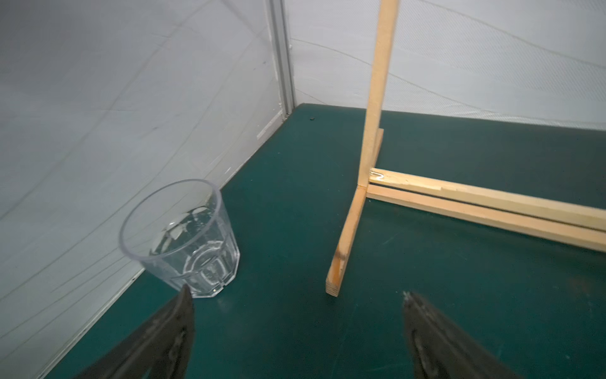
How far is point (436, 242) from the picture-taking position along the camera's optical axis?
8.99 inches

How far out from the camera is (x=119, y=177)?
0.254 metres

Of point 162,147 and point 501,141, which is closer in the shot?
point 162,147

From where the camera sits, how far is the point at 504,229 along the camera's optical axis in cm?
22.9

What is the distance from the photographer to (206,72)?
13.15 inches

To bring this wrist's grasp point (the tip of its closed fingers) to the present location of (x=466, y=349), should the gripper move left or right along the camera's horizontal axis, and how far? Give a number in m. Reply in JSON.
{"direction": "right", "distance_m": 0.051}

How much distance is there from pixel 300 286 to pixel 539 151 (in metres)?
0.393

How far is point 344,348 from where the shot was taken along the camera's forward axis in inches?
6.78

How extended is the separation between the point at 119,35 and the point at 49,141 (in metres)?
0.123

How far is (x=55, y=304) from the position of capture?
217 mm

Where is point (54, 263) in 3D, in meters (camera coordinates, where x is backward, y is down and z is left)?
(-0.215, 0.076, 0.250)

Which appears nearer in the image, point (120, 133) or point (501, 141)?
point (120, 133)

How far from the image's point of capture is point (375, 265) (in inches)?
8.57

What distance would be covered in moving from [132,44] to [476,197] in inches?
16.05

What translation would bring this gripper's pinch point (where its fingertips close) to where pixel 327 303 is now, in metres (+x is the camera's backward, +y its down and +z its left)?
(-0.103, 0.054, -0.026)

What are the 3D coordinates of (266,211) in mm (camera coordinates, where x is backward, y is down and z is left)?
(-287, 35, 45)

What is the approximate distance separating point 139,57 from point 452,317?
40.7 cm

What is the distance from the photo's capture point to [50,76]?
0.192m

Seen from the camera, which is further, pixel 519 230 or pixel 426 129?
pixel 426 129

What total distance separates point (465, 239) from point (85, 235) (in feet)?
1.357

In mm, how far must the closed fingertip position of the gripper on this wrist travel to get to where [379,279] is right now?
142

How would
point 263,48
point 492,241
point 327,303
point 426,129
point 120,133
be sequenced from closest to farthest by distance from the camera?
point 327,303, point 492,241, point 120,133, point 426,129, point 263,48

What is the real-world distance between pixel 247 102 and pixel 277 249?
11.99 inches

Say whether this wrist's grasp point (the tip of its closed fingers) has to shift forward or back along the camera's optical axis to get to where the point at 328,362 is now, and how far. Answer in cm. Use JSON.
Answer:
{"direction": "forward", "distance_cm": 7.2}

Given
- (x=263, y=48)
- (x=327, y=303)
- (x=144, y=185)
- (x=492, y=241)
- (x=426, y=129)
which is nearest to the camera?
(x=327, y=303)

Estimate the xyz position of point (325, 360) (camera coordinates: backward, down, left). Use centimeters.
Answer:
(-16.8, 13.1, -2.0)

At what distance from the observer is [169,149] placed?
303mm
